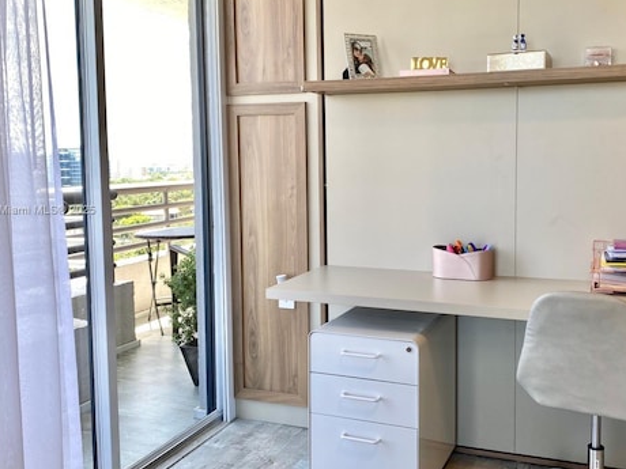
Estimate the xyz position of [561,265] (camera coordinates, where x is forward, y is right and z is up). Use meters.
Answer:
(2.60, 1.04, -0.13)

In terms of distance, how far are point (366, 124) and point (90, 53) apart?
1.20 m

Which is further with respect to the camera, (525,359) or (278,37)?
(278,37)

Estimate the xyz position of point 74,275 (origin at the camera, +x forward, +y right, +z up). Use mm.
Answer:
(2409, -873, -148)

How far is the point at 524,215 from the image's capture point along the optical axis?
2652 mm

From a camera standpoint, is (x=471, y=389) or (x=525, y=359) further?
(x=471, y=389)

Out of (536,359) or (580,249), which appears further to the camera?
(580,249)

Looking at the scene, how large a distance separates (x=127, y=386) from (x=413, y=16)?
2.02 m

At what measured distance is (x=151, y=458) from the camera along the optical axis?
2829 millimetres

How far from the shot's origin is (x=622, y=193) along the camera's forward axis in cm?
248

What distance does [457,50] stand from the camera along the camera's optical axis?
268 cm

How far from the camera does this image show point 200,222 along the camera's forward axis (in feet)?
10.2

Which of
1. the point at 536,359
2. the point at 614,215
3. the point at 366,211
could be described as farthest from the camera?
the point at 366,211

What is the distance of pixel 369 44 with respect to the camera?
2803 millimetres

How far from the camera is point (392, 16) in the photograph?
110 inches

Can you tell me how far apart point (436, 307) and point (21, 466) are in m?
1.36

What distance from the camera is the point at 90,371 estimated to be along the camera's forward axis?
2518 millimetres

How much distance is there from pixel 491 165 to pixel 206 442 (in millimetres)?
1835

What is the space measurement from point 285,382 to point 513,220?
1.39 meters

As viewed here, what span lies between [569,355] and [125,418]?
6.08 ft

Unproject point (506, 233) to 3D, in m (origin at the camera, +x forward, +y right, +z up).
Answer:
(2.69, 0.84, 0.01)

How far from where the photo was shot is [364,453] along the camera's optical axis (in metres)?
2.42

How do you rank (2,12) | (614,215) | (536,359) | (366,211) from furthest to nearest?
(366,211) > (614,215) > (536,359) > (2,12)
